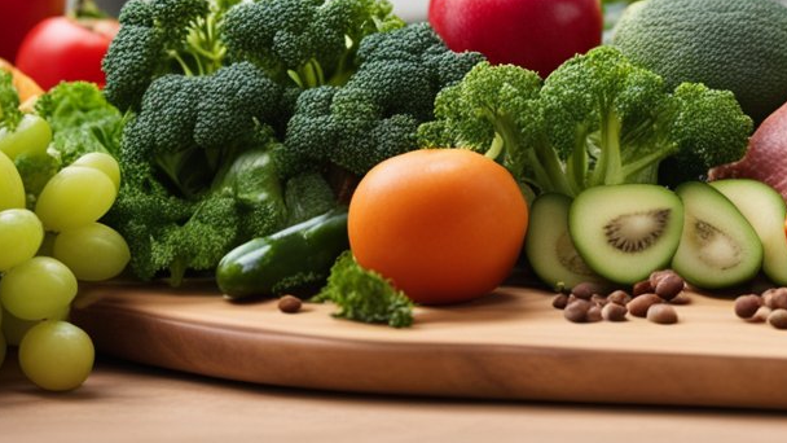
[request] Where along the depth axis is the broccoli floret at <587, 123>, counting from the camera?
[reply] 1026 mm
[request] Give an estimate of the overall length of the broccoli floret at <587, 123>.
[reply] 117 mm
